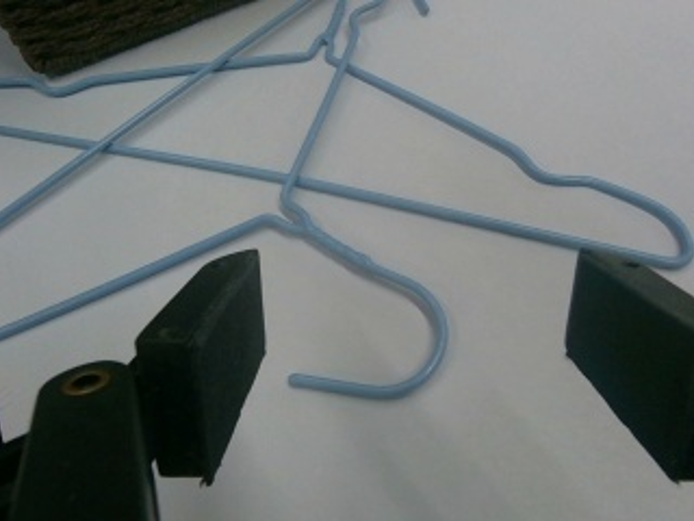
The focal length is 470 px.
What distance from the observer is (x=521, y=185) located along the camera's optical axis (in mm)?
217

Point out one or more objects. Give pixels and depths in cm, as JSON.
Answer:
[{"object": "white table", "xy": [673, 107], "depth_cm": 23.7}]

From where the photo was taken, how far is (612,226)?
7.94 inches

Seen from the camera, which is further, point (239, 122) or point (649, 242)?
point (239, 122)

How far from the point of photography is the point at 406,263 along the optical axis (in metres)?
0.200

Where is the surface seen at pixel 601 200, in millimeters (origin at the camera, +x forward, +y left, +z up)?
(209, -117, 27)

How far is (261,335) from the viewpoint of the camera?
0.097 m

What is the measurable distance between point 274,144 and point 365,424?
0.147m

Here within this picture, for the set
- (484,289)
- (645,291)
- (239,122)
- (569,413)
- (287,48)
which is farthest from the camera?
(287,48)

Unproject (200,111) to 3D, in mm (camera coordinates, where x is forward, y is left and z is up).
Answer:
(260, 79, 81)

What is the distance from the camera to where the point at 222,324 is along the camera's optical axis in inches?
3.05

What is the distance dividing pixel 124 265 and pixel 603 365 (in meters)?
0.193

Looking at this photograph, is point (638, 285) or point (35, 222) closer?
point (638, 285)

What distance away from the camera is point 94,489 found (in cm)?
5.0

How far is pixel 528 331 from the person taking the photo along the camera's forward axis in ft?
0.588

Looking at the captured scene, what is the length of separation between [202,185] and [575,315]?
18.6cm

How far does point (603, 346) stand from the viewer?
0.283 feet

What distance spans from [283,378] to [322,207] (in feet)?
0.268
